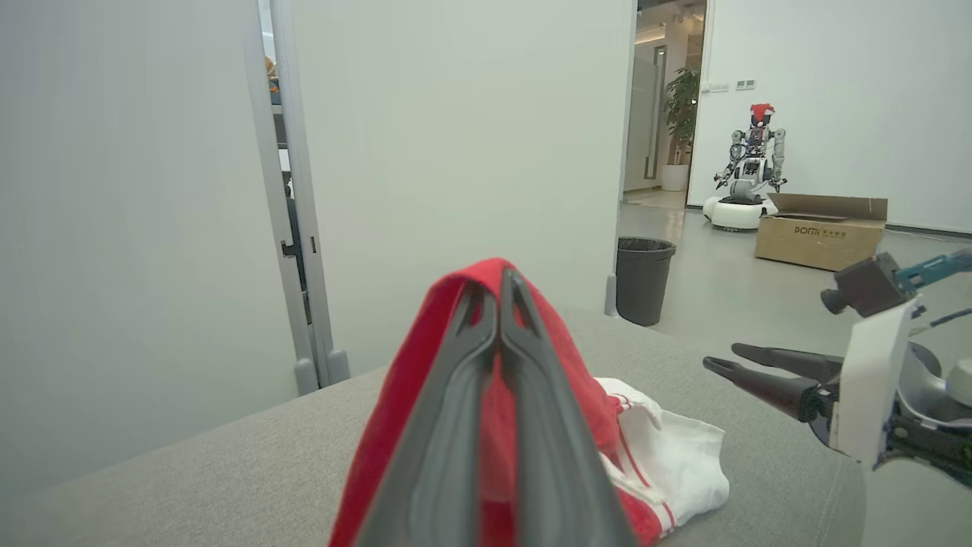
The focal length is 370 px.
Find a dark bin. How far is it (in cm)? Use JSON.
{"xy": [643, 279], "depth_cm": 141.6}
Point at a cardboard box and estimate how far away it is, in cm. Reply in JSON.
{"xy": [819, 230], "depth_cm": 215.7}
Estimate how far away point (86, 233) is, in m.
0.56
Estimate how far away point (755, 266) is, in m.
2.36
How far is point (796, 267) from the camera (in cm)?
231.3
